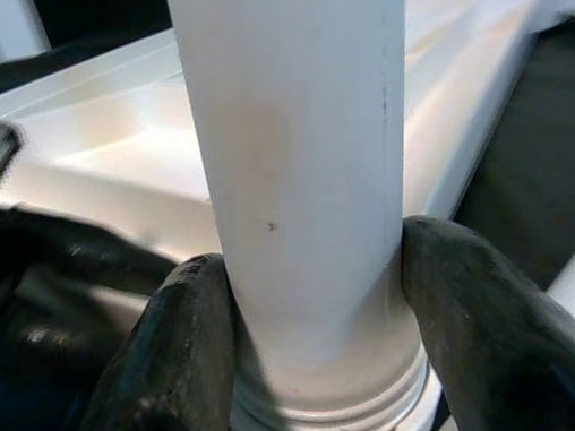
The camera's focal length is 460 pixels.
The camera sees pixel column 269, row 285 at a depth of 8.4 cm.
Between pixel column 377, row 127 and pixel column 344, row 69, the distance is 1.1 cm.
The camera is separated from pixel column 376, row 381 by 9.3 cm.
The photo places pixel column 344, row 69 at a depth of 6.9 cm.
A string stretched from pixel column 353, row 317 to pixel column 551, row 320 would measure 3.4 cm.
